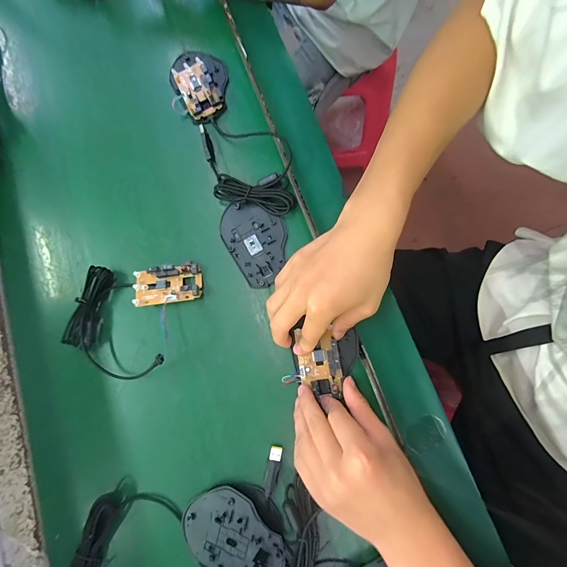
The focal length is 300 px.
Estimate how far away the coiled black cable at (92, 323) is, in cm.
35.3
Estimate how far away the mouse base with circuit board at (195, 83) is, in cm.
39.9
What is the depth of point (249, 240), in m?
0.360
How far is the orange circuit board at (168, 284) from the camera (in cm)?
36.6
